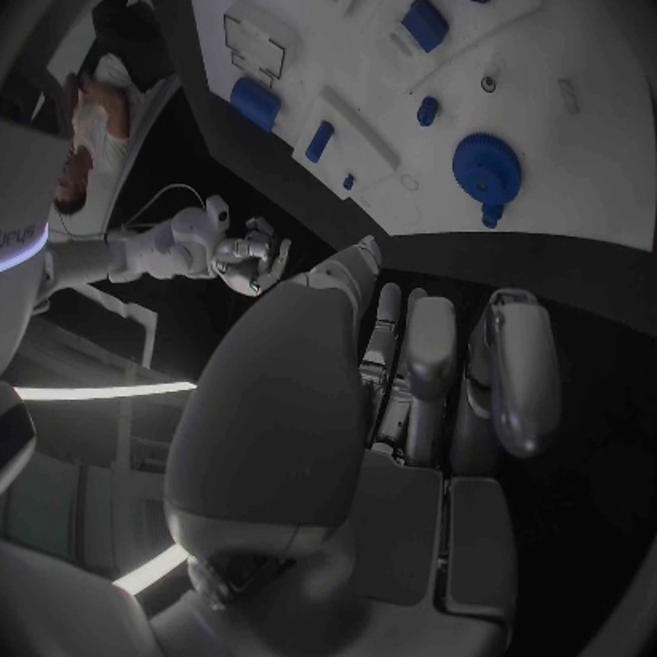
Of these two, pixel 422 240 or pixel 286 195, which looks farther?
pixel 286 195

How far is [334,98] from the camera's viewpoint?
0.567 feet

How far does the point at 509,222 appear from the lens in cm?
17.2

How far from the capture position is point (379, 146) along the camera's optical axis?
0.660 ft

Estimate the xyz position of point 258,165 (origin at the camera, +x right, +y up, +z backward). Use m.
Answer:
(-0.188, 0.347, -0.501)

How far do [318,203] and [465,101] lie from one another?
43.8cm

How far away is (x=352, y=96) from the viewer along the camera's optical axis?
0.541 ft

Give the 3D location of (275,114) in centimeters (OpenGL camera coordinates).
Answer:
(-7.0, 22.6, -23.0)

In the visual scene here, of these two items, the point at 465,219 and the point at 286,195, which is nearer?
the point at 465,219

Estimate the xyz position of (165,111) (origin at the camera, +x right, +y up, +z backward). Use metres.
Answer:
(-1.280, 1.347, -1.077)

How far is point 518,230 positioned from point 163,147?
205.6 cm

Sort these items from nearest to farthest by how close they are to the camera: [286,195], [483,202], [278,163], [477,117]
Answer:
[477,117]
[483,202]
[278,163]
[286,195]

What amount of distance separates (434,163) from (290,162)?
12.31 inches

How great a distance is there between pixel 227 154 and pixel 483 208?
2.204ft

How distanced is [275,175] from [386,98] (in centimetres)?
42.7

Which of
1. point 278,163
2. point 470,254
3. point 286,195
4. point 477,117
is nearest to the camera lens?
point 477,117

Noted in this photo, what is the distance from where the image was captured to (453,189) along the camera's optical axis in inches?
7.73

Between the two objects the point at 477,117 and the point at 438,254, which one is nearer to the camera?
the point at 477,117

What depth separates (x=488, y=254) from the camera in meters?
0.25

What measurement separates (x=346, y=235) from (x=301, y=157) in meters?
0.30

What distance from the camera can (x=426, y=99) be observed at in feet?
0.41

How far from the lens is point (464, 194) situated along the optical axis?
0.19m

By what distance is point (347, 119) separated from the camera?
18.3 centimetres
